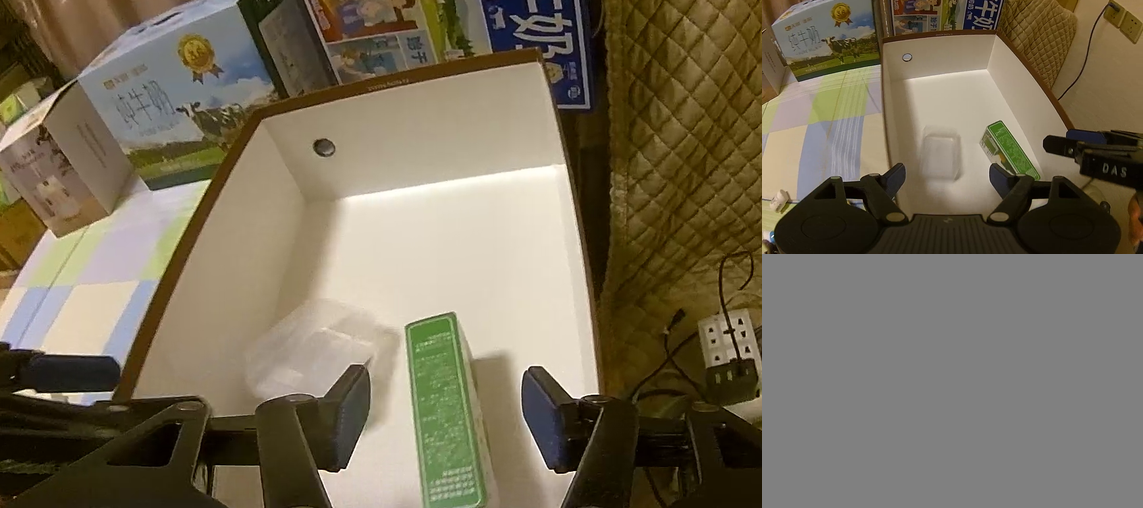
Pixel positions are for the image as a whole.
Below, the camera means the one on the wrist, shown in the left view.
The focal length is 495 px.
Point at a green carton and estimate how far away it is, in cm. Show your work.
Location: (447, 416)
Edges: (413, 417), (480, 410)
Size in pixels = √((480 - 413)² + (417 - 410)²) = 67 px
Physical size ≈ 3.4 cm
Distance = focal length · physical size / size in pixels = 495 · 3.4 / 67 = 25.1 cm
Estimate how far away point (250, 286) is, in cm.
36.1
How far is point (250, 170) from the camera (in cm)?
37.7
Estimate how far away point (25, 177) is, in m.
0.512
